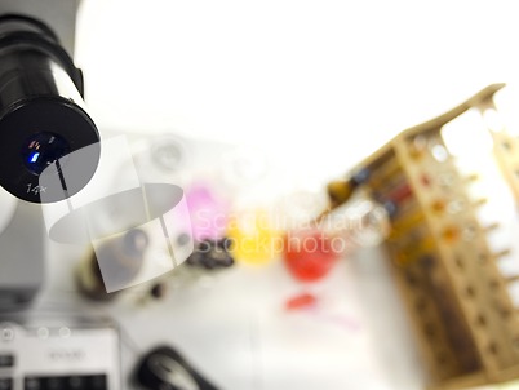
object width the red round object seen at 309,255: 4.3 centimeters.
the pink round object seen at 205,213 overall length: 4.6 centimeters.
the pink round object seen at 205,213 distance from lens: 84.2 centimeters.
